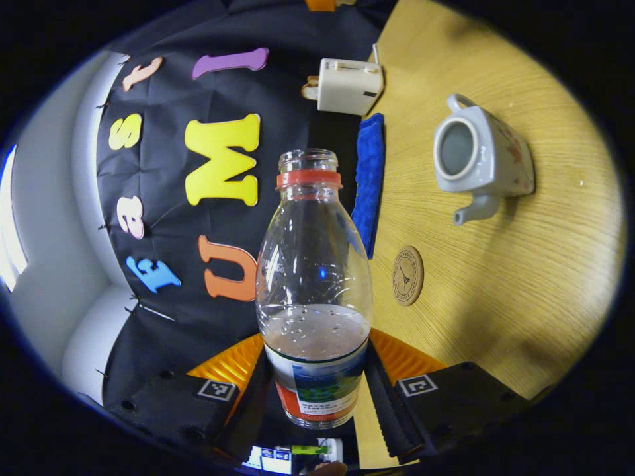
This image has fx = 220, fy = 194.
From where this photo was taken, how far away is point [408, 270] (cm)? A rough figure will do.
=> The z-distance from the camera to point [408, 270] is 26 cm.
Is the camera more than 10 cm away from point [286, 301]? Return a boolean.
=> False
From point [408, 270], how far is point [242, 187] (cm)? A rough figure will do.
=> Point [408, 270] and point [242, 187] are 56 cm apart.
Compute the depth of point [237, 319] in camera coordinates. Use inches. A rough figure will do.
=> In camera coordinates, point [237, 319] has a depth of 31 in.
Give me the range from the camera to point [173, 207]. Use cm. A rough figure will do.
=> In this image, the depth of point [173, 207] is roughly 67 cm.
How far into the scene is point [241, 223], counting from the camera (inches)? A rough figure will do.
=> In this image, the depth of point [241, 223] is roughly 26 in.
